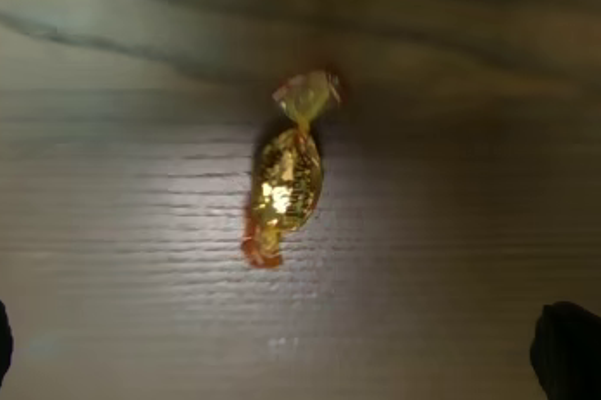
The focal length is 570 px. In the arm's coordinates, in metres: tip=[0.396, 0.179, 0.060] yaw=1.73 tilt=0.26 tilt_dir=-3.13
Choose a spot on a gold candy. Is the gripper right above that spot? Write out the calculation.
Gold candy: at (288, 168)
Going straight down, the gripper lands at: (271, 187)
Offset right in the image: about 0.004 m
Offset up in the image: about 0.005 m
Image right, in the arm's axes = (cos(yaw), sin(yaw)) = (cos(1.73), sin(1.73)) = (-0.159, 0.987)
Image up, in the arm's axes = (-sin(yaw), cos(yaw)) = (-0.987, -0.159)
Move = offset right * image right + offset up * image up = 0.004 * (-0.159, 0.987) + 0.005 * (-0.987, -0.159) = (-0.006, 0.003) m
Target = tip + move = (0.396, 0.179) + (-0.006, 0.003) = (0.390, 0.182) m
Length of the move = sqrt((-0.006)^2 + 0.003^2) = 0.007 m
Lined up (within 0.02 m)? 0.007 < 0.02, so yes
